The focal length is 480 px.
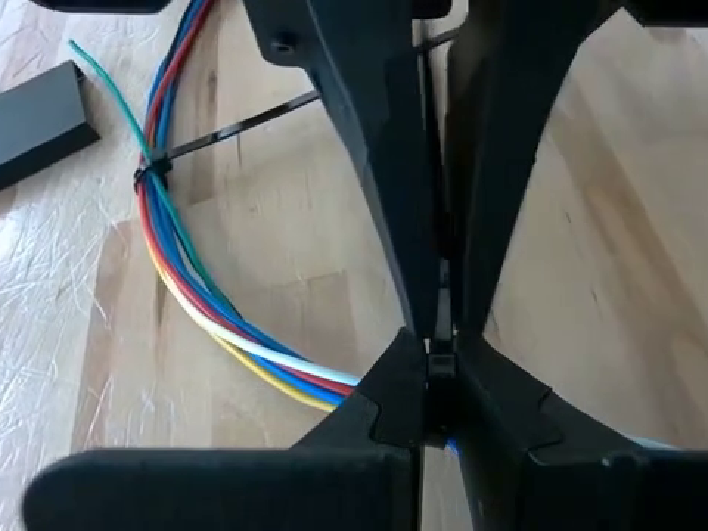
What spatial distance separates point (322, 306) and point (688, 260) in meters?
0.11

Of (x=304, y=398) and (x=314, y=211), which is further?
(x=314, y=211)

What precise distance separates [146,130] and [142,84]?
1.49 inches

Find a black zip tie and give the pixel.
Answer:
(149, 168)

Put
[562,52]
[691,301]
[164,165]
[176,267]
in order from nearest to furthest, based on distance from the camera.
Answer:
[562,52] < [691,301] < [176,267] < [164,165]

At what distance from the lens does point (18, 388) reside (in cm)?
16.0

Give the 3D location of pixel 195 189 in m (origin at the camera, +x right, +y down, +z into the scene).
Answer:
(-0.059, -0.028, 0.184)

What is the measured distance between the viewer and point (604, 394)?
116 mm

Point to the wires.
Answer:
(334, 387)

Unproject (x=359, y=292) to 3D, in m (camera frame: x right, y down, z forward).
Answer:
(0.002, 0.008, 0.147)

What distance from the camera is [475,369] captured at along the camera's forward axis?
8.1 centimetres

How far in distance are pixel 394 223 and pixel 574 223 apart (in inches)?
2.98

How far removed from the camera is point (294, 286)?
0.503 ft

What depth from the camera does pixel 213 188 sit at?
0.599ft

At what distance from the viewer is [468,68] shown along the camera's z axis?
0.10 meters

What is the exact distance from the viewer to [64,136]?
0.21m

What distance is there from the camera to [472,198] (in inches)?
3.62

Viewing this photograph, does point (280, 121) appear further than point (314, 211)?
Yes

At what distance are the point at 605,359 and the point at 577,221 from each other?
1.68 inches

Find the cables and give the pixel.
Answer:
(193, 295)
